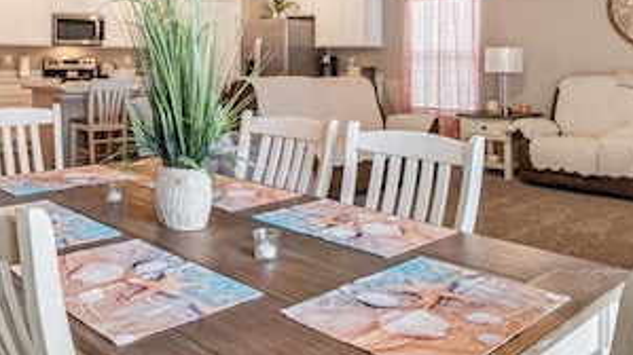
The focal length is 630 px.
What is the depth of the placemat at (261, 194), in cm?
201.8
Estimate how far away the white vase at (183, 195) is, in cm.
163.9
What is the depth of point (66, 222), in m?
1.644
